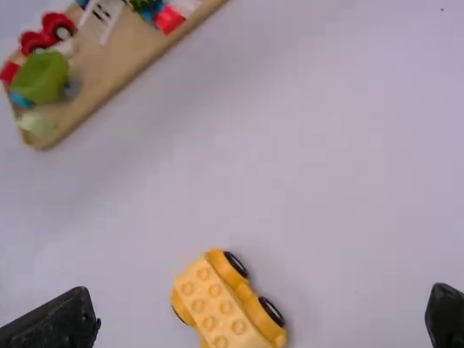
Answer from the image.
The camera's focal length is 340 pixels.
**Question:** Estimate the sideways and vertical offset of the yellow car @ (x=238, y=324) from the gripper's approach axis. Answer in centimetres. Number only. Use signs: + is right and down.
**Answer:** [-1.4, 11.5]

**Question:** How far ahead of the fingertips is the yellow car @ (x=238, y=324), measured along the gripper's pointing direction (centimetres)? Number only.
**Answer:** 9.4

